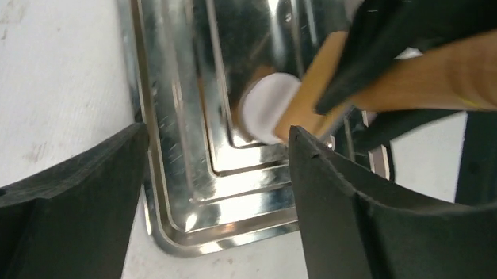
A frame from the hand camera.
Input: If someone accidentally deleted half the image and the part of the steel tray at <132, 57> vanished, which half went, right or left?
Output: left
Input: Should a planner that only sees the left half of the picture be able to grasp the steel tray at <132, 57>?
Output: yes
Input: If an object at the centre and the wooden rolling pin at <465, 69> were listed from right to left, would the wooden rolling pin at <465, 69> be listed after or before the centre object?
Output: before
